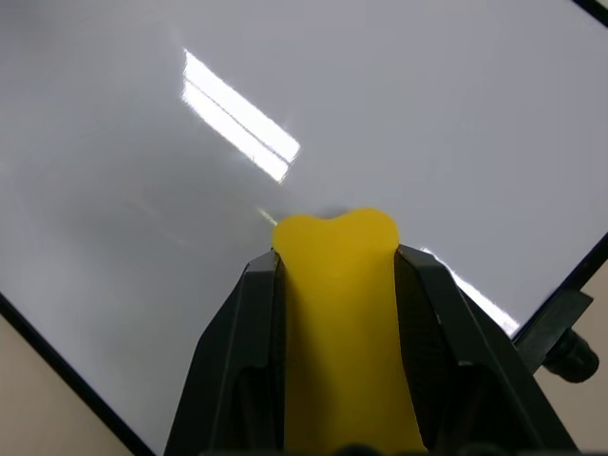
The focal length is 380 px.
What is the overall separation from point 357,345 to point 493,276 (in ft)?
0.165

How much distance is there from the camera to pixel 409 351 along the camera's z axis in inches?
3.15

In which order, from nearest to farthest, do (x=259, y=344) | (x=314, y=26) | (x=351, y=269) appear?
(x=259, y=344) < (x=351, y=269) < (x=314, y=26)

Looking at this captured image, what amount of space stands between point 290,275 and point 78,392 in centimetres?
6.6

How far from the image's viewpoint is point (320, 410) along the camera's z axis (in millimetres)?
86

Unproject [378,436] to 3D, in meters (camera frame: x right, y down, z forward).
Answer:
(0.018, 0.047, 0.083)

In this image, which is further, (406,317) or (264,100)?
(264,100)

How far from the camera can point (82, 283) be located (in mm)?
108

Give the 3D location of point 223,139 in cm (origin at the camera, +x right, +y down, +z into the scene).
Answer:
(-2.5, -2.9, 12.5)

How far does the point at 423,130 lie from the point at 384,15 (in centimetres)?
4.3

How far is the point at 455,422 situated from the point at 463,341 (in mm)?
15

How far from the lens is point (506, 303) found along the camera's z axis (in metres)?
0.109

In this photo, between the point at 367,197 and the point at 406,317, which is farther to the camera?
the point at 367,197

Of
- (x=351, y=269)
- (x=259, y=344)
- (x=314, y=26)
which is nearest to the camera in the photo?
(x=259, y=344)

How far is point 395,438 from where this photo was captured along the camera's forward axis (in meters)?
0.083

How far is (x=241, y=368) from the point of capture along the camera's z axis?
2.44 inches

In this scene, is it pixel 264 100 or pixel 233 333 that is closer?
pixel 233 333

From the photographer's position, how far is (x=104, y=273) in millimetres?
110

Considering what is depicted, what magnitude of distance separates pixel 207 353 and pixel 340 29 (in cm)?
11.3

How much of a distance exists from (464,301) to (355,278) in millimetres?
28

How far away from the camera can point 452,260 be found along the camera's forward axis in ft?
0.371

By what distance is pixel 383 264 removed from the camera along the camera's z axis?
0.093 meters

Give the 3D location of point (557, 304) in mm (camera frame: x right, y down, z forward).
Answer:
(78, 23, 112)
